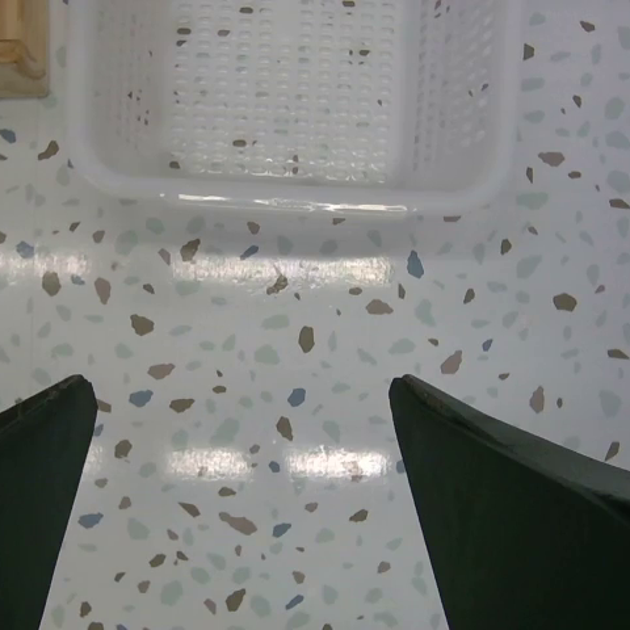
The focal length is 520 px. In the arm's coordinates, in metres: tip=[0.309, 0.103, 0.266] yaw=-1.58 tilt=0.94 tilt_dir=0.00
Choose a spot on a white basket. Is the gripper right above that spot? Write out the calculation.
White basket: pixel (368, 105)
Where the gripper would land: (245, 368)
Gap right in the image ≈ 0.095 m
Gap up in the image ≈ 0.205 m
Image right, in the arm's axes = (cos(yaw), sin(yaw)) = (cos(-1.58), sin(-1.58)) = (-0.009, -1.000)
Image up, in the arm's axes = (-sin(yaw), cos(yaw)) = (1.000, -0.009)
Move = gap right × image right + gap up × image up = 0.095 × (-0.009, -1.000) + 0.205 × (1.000, -0.009) = (0.204, -0.097) m
Goal = tip + move = (0.309, 0.103) + (0.204, -0.097) = (0.513, 0.006) m
Length of the move = √(0.204² + (-0.097)²) = 0.226 m
Lined up (within 0.02 m)? 0.226 ≥ 0.02, so no
